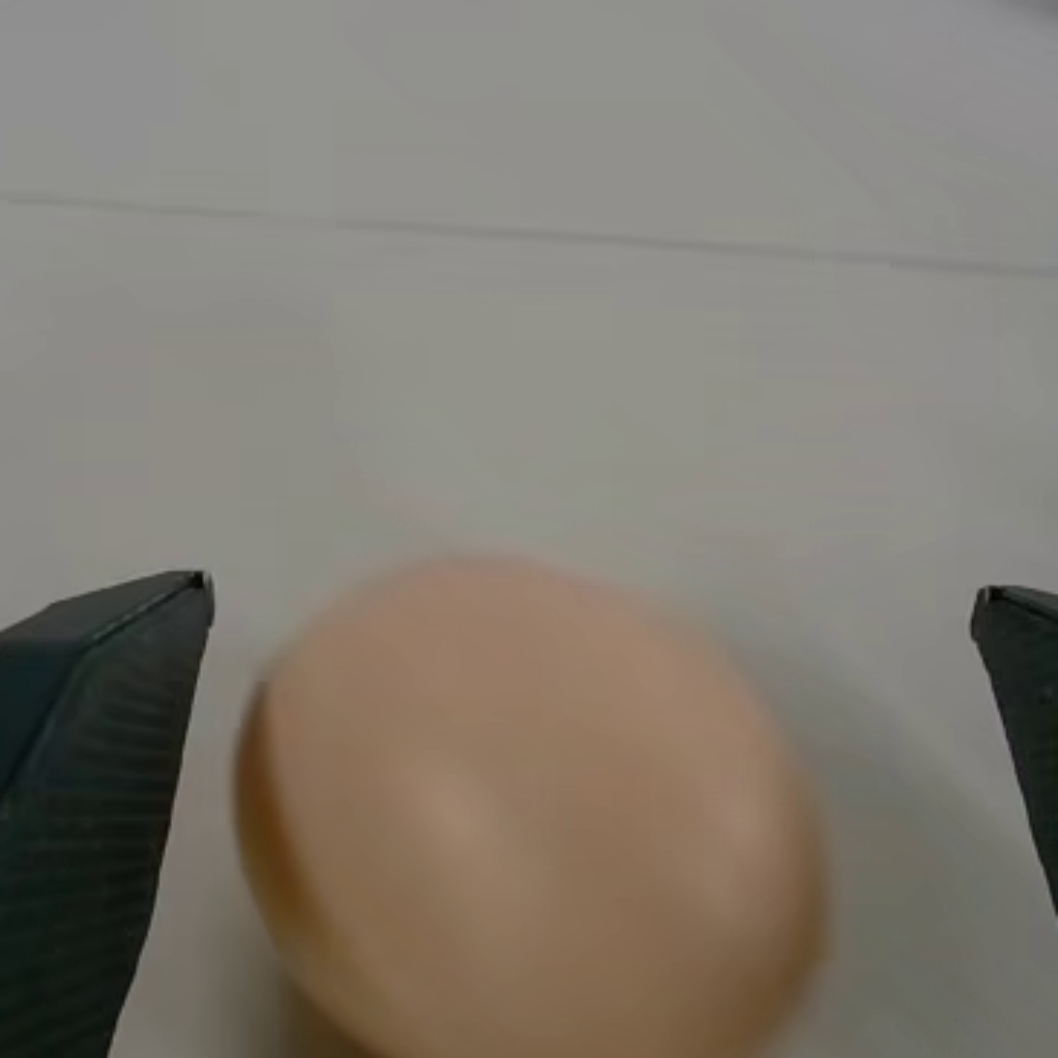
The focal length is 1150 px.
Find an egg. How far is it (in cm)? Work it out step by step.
Position in the image: (526, 833)
Opposite edges: (257, 692), (801, 989)
Size in pixels = √((801 − 257)² + (989 − 692)²) = 620 px
Physical size ≈ 5.0 cm
Distance = focal length × physical size / size in pixels = 1150 × 5.0 / 620 = 9.3 cm
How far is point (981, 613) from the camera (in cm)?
10.0
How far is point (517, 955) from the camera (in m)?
0.08
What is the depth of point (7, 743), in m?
0.07
